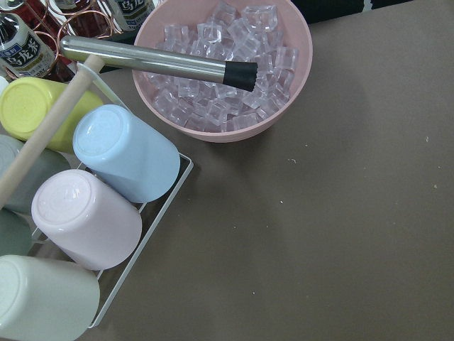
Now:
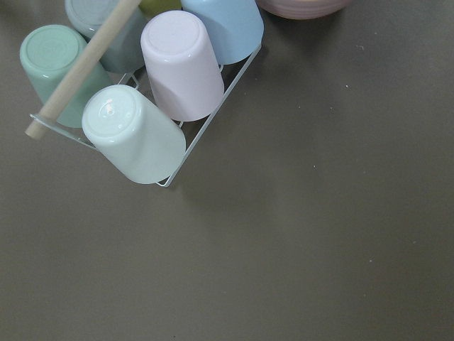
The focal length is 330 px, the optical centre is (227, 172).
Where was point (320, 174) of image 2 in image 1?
[261, 301]
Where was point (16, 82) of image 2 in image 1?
out of view
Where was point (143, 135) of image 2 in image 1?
[32, 313]
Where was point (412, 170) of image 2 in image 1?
[357, 290]
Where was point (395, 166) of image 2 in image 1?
[339, 287]
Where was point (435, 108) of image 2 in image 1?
[373, 219]
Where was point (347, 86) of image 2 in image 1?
[281, 201]
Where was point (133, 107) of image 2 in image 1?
[18, 286]
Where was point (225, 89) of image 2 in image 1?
[158, 213]
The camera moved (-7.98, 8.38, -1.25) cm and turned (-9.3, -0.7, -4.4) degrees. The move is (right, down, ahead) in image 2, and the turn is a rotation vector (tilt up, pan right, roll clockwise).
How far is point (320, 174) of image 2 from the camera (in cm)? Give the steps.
Match in image 1: (261, 301)
Lens distortion: small
With the camera's turn undone = (261, 301) rotated by (9.3, 0.7, 4.4) degrees = (256, 245)
Disparity in y = 245 - 174 = 71 px
Pixels from centre = 245 - 172 = 73 px
Depth = (focal length · move down - pixels from centre · move ahead) / disparity = (330 · 8.38 - 73 · (-1.25)) / 71 = (2765.4 - (-91.25)) / 71 = 2856.65 / 71 = 40.2 cm
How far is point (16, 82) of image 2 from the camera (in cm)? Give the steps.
Match in image 1: out of view, so can't triangulate
Depth by eye ≈ 45.9 cm
